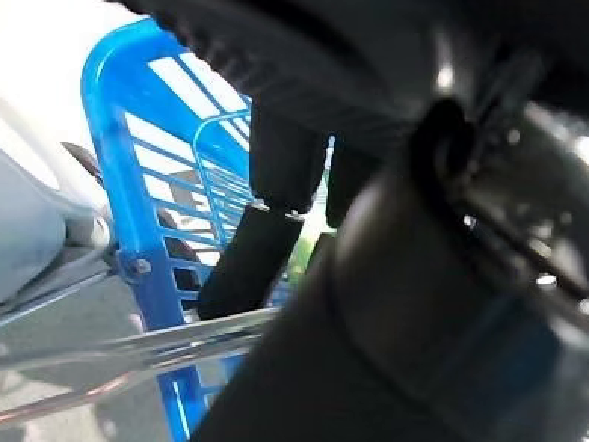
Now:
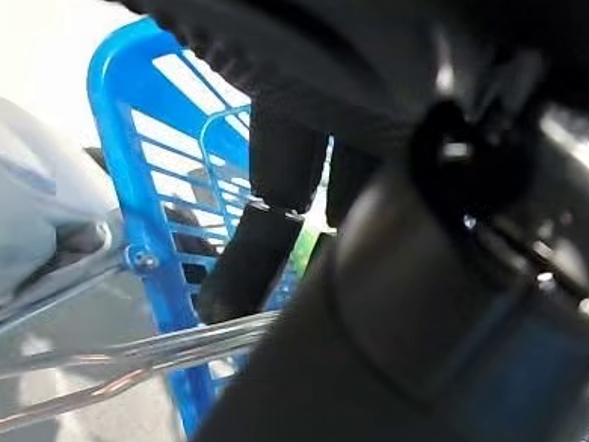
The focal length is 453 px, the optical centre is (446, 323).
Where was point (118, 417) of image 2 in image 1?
[77, 417]
